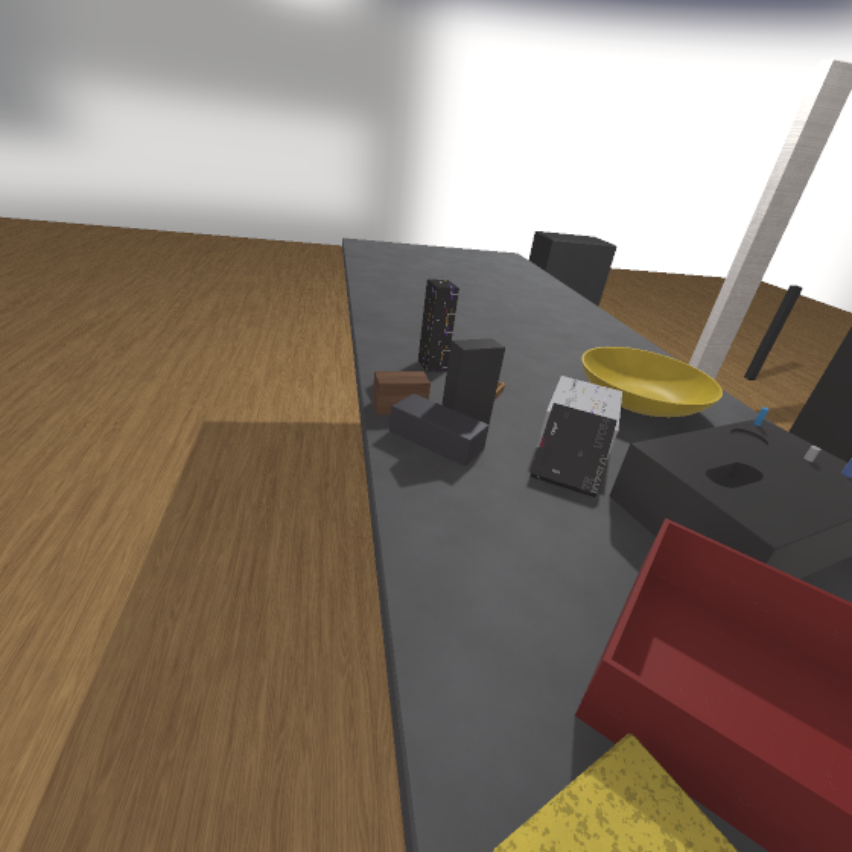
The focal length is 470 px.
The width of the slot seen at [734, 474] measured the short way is 1.0in.
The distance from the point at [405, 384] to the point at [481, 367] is 3.5in.
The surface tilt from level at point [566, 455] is 38°.
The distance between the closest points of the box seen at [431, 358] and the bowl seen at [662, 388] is 7.0in.
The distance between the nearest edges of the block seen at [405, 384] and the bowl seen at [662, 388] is 8.6in.
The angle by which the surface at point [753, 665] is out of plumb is 90°.
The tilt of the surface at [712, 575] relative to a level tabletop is 90°.
